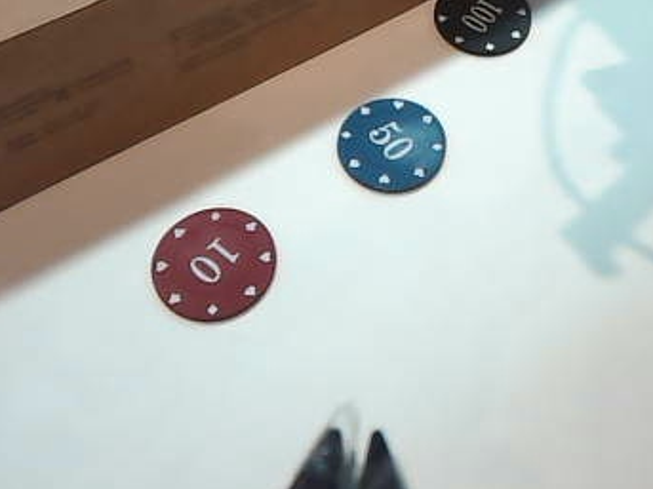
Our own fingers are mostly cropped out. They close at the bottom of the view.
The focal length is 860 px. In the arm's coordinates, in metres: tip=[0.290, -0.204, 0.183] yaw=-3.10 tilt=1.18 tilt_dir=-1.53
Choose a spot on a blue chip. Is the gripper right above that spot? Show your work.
Blue chip: at (391, 141)
Where the gripper would land: below the image
Offset right in the image ≈ -0.009 m
Offset up in the image ≈ 0.154 m
Image right, in the arm's axes = (cos(yaw), sin(yaw)) = (cos(-3.10), sin(-3.10)) = (-0.999, -0.042)
Image up, in the arm's axes = (-sin(yaw), cos(yaw)) = (0.042, -0.999)
Move = offset right × image right + offset up × image up = -0.009 × (-0.999, -0.042) + 0.154 × (0.042, -0.999) = (0.015, -0.153) m
New position = tip + move = (0.290, -0.204) + (0.015, -0.153) = (0.305, -0.357) m
Distance to move = √(0.015² + (-0.153)²) = 0.154 m
Lined up (within 0.02 m)? 0.154 ≥ 0.02, so no
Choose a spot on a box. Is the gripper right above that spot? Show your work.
Box: at (27, 27)
Where the gripper would land: below the image
Offset right in the image ≈ -0.106 m
Offset up in the image ≈ 0.141 m
Image right, in the arm's axes = (cos(yaw), sin(yaw)) = (cos(-3.10), sin(-3.10)) = (-0.999, -0.042)
Image up, in the arm's axes = (-sin(yaw), cos(yaw)) = (0.042, -0.999)
Move = offset right × image right + offset up × image up = -0.106 × (-0.999, -0.042) + 0.141 × (0.042, -0.999) = (0.112, -0.136) m
New position = tip + move = (0.290, -0.204) + (0.112, -0.136) = (0.402, -0.340) m
Distance to move = √(0.112² + (-0.136)²) = 0.176 m
Lined up (within 0.02 m)? 0.176 ≥ 0.02, so no
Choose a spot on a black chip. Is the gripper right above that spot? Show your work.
Black chip: at (484, 18)
Where the gripper would land: below the image
Offset right in the image ≈ 0.026 m
Offset up in the image ≈ 0.215 m
Image right, in the arm's axes = (cos(yaw), sin(yaw)) = (cos(-3.10), sin(-3.10)) = (-0.999, -0.042)
Image up, in the arm's axes = (-sin(yaw), cos(yaw)) = (0.042, -0.999)
Move = offset right × image right + offset up × image up = 0.026 × (-0.999, -0.042) + 0.215 × (0.042, -0.999) = (-0.017, -0.216) m
New position = tip + move = (0.290, -0.204) + (-0.017, -0.216) = (0.273, -0.420) m
Distance to move = √((-0.017)² + (-0.216)²) = 0.217 m
Lined up (within 0.02 m)? 0.217 ≥ 0.02, so no
